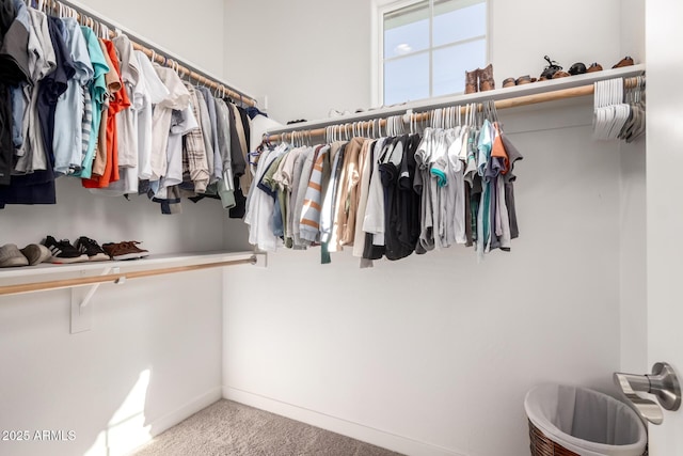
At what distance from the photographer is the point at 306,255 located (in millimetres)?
2080

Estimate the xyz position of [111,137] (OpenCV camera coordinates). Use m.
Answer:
(-0.92, -0.36, 1.29)

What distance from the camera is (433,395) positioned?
5.66ft

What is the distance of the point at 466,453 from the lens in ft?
5.41

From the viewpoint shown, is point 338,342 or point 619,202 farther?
point 338,342

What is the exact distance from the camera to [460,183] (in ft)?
4.24

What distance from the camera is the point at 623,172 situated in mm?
1372

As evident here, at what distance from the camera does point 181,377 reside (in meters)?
2.07

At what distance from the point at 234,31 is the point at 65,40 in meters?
1.47

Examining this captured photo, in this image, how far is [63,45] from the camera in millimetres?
1146

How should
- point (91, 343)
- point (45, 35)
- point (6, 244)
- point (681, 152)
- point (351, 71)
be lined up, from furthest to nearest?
1. point (351, 71)
2. point (91, 343)
3. point (6, 244)
4. point (45, 35)
5. point (681, 152)

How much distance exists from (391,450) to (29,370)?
5.87 ft

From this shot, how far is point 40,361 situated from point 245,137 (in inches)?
57.8

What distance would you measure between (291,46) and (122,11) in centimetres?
96

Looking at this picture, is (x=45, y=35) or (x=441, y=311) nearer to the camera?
(x=45, y=35)

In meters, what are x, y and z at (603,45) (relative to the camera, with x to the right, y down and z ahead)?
(1.17, -0.81, 1.43)

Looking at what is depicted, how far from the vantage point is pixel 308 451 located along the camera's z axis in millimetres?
1774

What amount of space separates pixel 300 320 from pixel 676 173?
193cm

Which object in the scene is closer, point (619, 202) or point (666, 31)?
point (666, 31)

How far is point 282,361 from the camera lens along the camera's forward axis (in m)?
2.14

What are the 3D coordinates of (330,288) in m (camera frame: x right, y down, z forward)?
(-0.07, 0.38, 2.00)

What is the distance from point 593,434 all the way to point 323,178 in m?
1.62

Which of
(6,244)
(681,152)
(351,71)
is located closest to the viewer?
(681,152)
